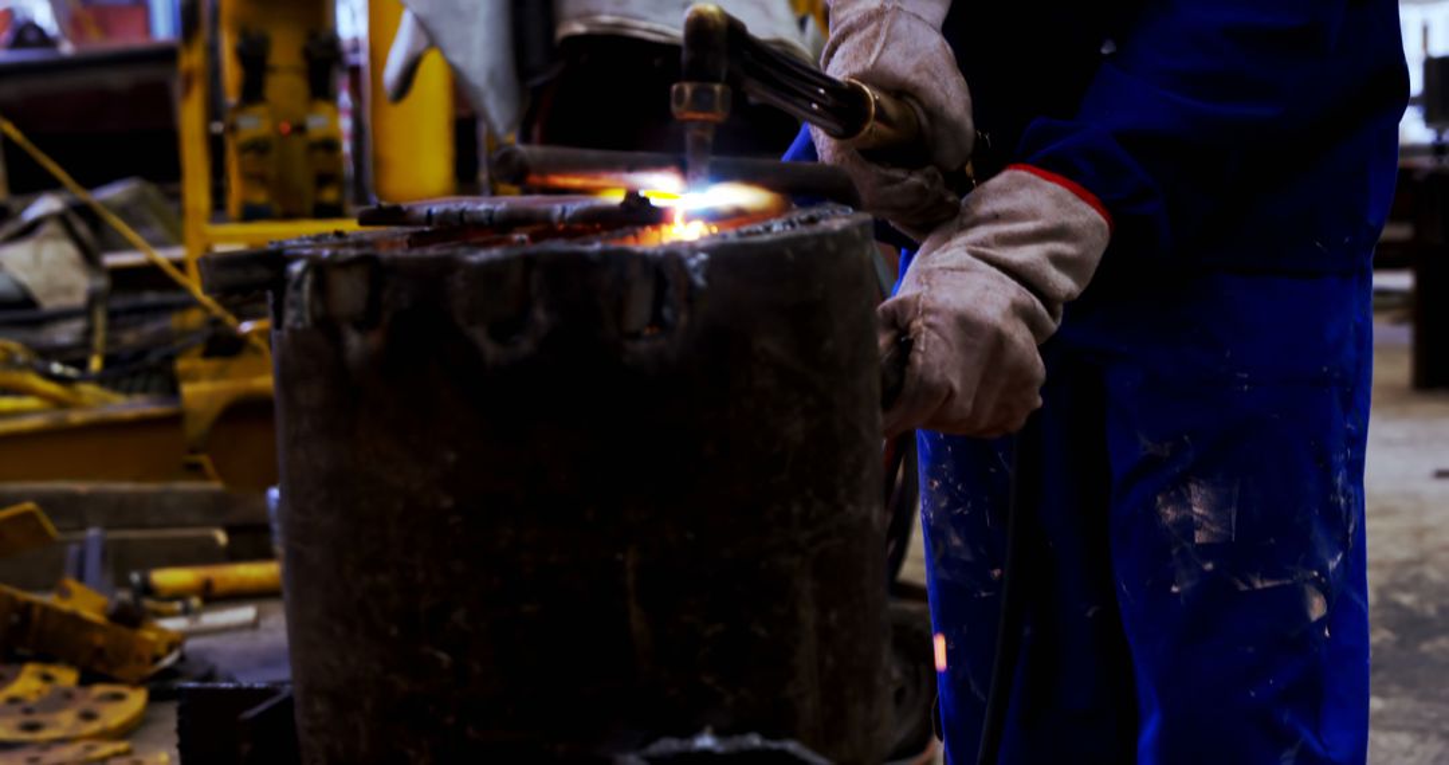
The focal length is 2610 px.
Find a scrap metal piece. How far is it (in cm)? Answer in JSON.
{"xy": [514, 214], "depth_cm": 210.1}
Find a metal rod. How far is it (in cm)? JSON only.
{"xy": [666, 171], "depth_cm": 214.3}
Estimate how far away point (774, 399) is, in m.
1.968
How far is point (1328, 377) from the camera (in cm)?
255.4
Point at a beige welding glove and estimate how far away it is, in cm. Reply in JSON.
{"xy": [992, 302], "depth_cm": 228.2}
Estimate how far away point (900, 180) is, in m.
2.477
